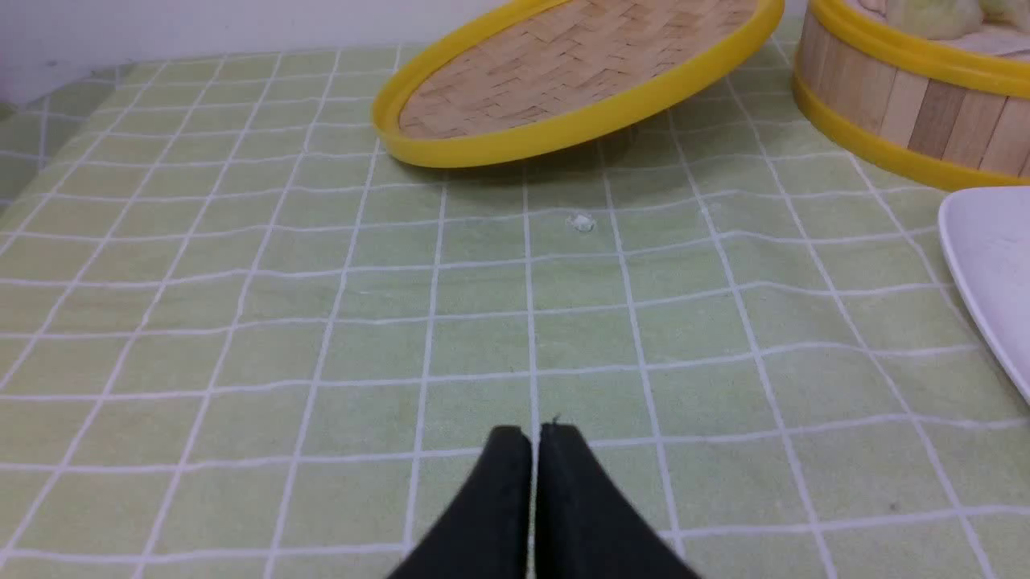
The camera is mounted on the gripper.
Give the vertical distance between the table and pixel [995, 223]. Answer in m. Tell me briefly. Pixel [995, 223] is 0.015 m above the table.
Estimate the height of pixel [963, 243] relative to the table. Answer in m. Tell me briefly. Relative to the table, the height of pixel [963, 243] is 0.018 m.
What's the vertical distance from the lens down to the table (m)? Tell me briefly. The camera is 0.237 m above the table.
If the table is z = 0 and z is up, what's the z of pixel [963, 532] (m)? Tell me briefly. Relative to the table, the height of pixel [963, 532] is 0.000 m.
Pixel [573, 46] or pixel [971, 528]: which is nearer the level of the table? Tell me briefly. The one that's lower is pixel [971, 528].
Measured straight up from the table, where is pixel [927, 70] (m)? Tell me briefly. Measured up from the table, pixel [927, 70] is at 0.061 m.
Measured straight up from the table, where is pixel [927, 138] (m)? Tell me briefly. Relative to the table, the height of pixel [927, 138] is 0.025 m.
